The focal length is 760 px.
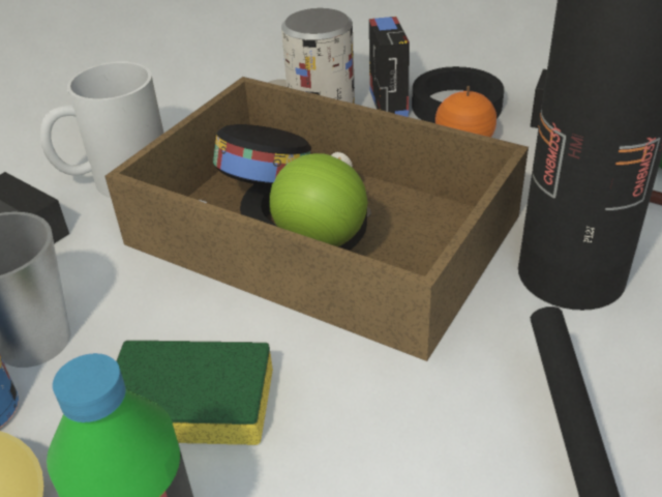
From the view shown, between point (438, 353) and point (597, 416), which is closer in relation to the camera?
point (597, 416)

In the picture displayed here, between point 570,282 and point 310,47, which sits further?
point 310,47

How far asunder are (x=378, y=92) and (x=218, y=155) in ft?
0.798

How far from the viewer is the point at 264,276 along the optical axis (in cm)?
60.9

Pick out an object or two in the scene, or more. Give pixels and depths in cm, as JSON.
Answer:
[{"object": "sponge", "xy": [203, 386], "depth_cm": 51.9}, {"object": "can", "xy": [320, 53], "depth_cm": 76.9}, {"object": "mug", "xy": [107, 118], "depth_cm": 68.7}]

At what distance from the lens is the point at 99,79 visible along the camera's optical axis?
736 millimetres

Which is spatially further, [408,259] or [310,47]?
[310,47]

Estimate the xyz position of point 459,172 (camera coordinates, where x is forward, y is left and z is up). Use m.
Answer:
(0.691, -0.117, 0.069)

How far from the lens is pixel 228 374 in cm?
52.7

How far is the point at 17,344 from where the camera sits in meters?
0.559

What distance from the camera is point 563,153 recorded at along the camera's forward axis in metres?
0.525

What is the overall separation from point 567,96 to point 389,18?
0.377 m

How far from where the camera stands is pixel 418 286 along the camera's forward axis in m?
0.524

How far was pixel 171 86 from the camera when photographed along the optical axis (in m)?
0.924

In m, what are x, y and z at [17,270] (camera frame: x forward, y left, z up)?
(0.516, 0.212, -0.015)

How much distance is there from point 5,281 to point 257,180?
22.1cm

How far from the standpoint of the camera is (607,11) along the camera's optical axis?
456 millimetres

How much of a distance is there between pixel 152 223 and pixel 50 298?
12.1 cm
